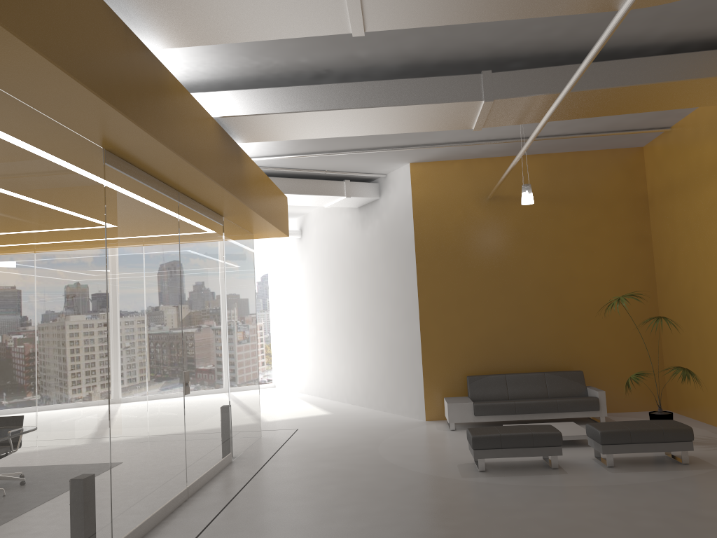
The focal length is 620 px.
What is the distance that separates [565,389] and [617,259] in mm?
2440

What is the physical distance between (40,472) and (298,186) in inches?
311

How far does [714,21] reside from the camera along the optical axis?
20.0 ft

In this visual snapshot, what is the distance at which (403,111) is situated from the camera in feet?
22.4

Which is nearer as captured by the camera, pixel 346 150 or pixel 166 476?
pixel 166 476

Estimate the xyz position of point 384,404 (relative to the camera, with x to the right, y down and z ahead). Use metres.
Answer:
(0.49, 2.61, 11.96)

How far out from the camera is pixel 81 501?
4.42 m

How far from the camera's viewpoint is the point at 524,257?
1074 centimetres

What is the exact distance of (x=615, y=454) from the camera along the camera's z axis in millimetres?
7443

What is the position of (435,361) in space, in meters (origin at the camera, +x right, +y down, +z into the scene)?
(1.32, 1.59, 10.69)

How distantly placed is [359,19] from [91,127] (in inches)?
85.7

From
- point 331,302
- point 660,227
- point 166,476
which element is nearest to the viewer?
point 166,476

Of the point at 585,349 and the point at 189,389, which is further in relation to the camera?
the point at 585,349

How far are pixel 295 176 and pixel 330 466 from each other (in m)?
5.75

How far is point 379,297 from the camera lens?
1209 centimetres

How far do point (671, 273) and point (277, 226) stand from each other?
6327mm

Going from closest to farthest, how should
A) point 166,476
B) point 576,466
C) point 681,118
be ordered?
point 166,476, point 576,466, point 681,118

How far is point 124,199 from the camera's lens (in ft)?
17.9

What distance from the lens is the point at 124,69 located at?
4.40 meters

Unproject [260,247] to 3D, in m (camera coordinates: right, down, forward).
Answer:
(-2.86, -0.62, 18.06)

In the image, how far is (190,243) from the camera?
7.13 metres

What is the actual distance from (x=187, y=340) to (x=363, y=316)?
6.23 m

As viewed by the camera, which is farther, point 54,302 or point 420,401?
point 420,401
